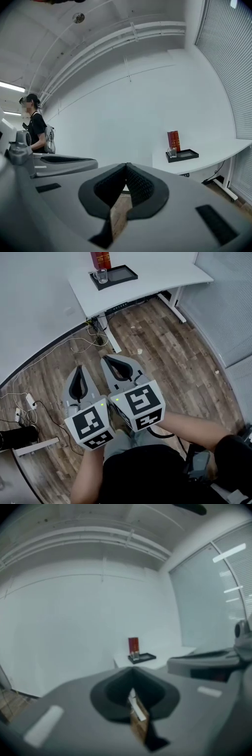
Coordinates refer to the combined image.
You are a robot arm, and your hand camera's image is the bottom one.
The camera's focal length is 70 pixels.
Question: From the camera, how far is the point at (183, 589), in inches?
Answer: 40.0 inches.

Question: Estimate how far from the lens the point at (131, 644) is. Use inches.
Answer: 39.9 inches.

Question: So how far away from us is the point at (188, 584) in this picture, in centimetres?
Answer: 90.1 centimetres.

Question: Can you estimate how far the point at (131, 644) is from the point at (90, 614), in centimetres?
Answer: 72.0 centimetres.

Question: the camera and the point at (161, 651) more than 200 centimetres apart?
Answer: No.

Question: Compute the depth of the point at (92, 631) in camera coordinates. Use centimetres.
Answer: 99.2 centimetres.

